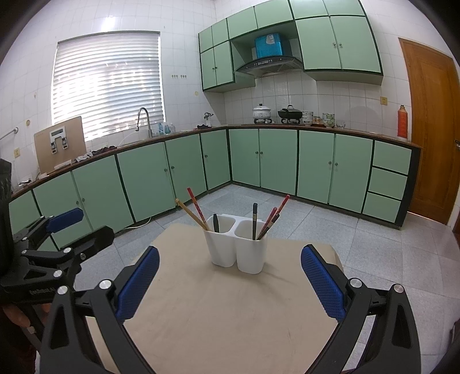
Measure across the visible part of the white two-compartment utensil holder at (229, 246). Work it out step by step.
Actual size ≈ 14.8 cm
Edge pixels: (204, 234), (266, 250)
Size in pixels = √((266 − 204)² + (250 − 234)²) = 64 px
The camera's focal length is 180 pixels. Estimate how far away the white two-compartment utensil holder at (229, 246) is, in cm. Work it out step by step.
Depth = focal length × actual size / size in pixels = 180 × 14.8 / 64 = 41.6 cm
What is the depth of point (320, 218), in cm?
147.9
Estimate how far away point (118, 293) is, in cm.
6.4
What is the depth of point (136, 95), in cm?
166.7
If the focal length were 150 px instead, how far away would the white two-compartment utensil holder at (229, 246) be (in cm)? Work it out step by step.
Depth = focal length × actual size / size in pixels = 150 × 14.8 / 64 = 34.7 cm
